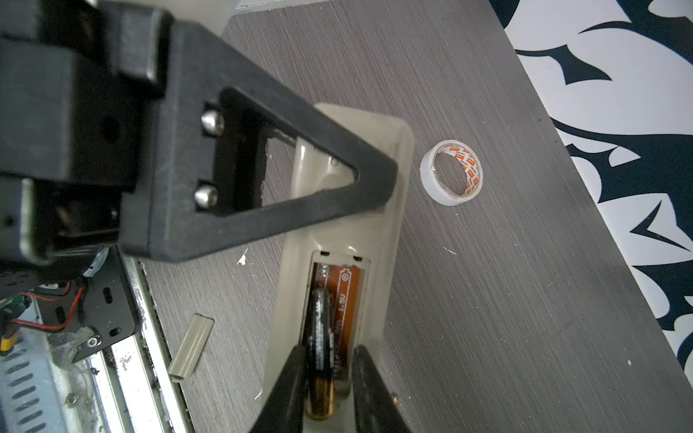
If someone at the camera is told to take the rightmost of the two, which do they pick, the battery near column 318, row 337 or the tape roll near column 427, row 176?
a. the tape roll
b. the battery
a.
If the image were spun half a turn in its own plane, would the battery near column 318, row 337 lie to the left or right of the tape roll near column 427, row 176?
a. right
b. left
a.
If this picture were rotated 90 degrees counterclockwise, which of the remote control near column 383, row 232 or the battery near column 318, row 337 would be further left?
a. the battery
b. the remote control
b.
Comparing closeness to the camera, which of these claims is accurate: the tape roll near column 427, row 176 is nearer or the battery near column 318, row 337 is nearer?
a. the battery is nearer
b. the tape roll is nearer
a.
